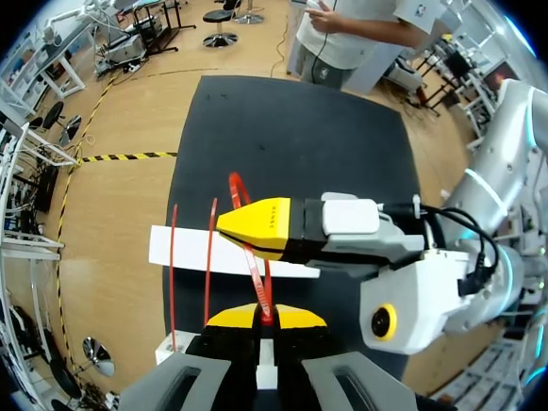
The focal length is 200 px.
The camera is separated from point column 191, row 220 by 39.4 centimeters.
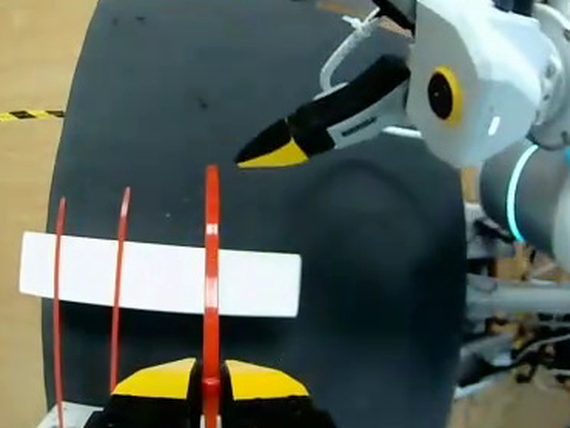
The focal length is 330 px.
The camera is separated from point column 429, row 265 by 51.7 centimeters.
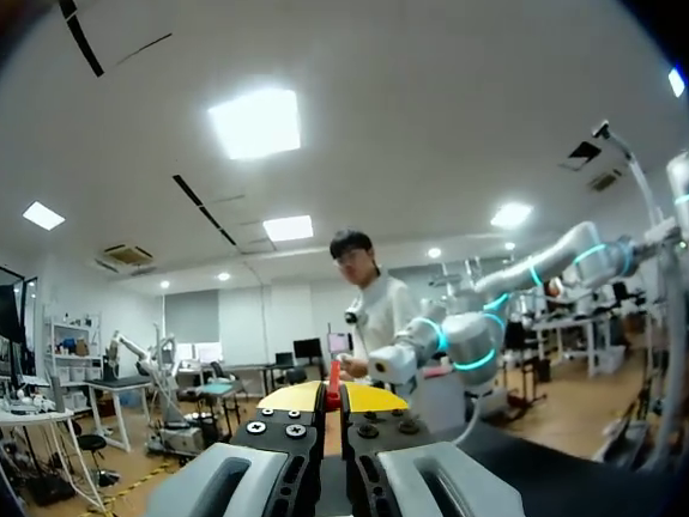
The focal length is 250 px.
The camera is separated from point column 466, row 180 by 264.7 centimeters.
